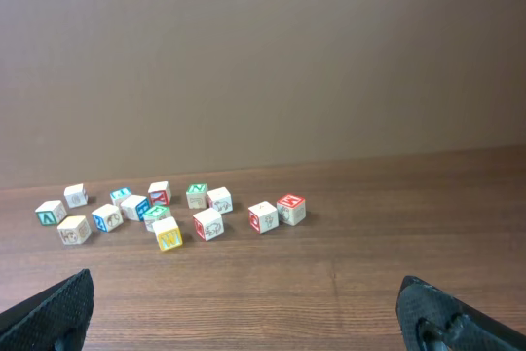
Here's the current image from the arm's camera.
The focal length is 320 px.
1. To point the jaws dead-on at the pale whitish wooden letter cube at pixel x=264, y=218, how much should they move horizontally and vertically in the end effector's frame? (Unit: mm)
24 right, 161 down
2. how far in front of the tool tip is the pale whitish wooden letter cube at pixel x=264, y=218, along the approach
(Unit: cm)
29.3
